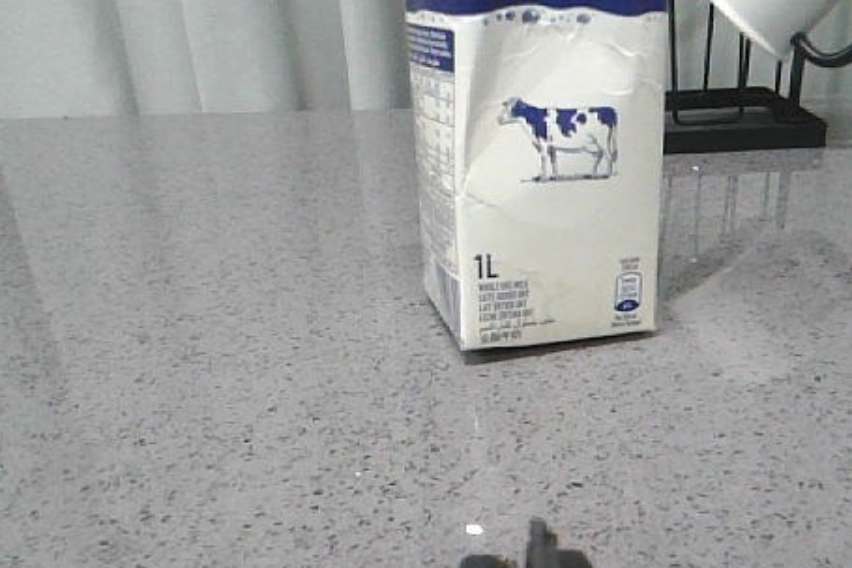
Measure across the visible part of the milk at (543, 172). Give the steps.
True size ≈ 8.4 cm
Opposite edges: (418, 172), (660, 172)
Size in pixels = 660 - 418 = 242 px
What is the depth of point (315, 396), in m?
0.307
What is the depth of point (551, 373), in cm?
31.6
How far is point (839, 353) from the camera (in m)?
0.324
